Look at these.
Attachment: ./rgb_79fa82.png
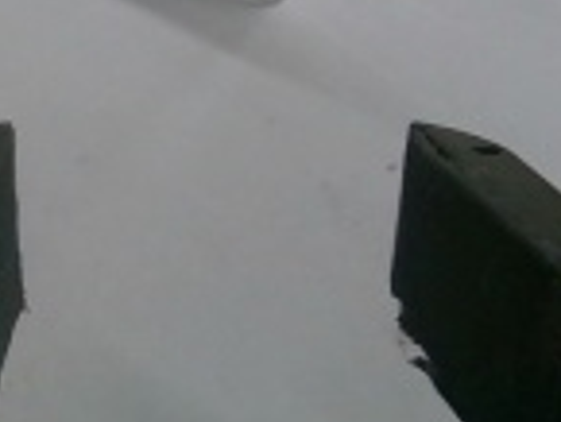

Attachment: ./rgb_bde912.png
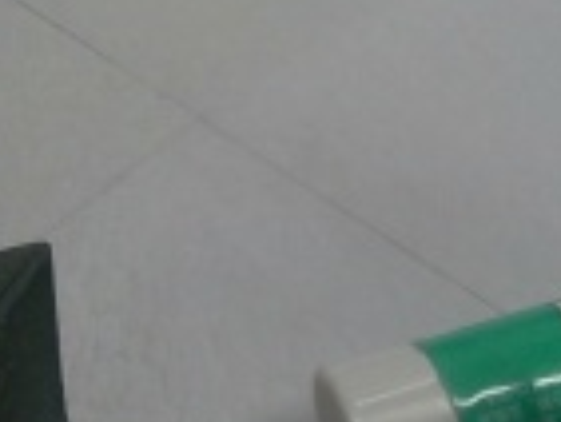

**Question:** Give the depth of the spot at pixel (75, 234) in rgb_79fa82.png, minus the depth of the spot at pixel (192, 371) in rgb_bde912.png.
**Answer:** 34 millimeters

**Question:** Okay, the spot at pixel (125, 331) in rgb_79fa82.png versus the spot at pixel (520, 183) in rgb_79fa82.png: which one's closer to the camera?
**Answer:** The spot at pixel (520, 183) in rgb_79fa82.png

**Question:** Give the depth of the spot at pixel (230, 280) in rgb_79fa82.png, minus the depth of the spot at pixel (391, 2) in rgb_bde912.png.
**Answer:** -35 millimeters

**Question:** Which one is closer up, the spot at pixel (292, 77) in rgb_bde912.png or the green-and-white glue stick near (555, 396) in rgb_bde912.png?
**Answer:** The green-and-white glue stick near (555, 396) in rgb_bde912.png

